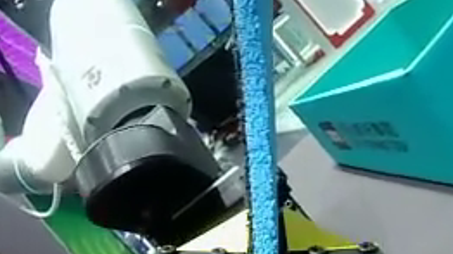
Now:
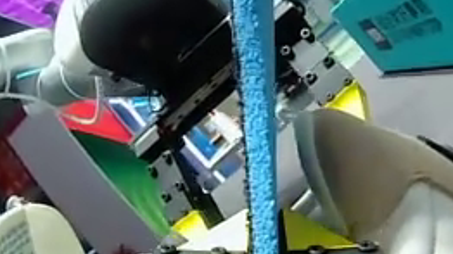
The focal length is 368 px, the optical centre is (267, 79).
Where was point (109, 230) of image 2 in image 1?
out of view
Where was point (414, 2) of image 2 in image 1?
[381, 125]
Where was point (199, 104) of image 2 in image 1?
out of view
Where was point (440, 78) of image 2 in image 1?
[400, 187]
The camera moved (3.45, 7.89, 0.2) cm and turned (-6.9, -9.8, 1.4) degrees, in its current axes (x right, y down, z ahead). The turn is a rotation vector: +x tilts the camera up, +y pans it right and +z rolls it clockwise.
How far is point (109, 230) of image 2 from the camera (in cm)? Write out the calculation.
Same point in image 1: out of view, so can't triangulate
Depth by eye ≈ 456.9 cm
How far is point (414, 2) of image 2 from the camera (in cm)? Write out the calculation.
Same point in image 1: (381, 125)
Lens distortion: too large to triangulate
Depth by eye ≈ 35.2 cm
